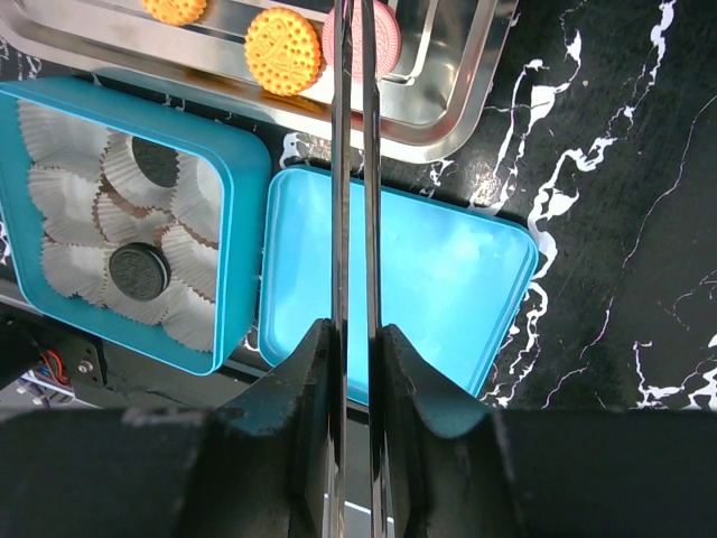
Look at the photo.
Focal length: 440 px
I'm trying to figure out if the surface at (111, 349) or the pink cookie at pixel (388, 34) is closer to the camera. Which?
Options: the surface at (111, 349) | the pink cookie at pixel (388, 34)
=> the pink cookie at pixel (388, 34)
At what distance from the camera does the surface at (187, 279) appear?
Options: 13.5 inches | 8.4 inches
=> 13.5 inches
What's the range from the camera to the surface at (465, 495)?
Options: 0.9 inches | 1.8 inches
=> 1.8 inches
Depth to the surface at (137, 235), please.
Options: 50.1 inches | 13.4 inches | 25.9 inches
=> 13.4 inches
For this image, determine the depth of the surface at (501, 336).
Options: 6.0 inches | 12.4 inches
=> 12.4 inches
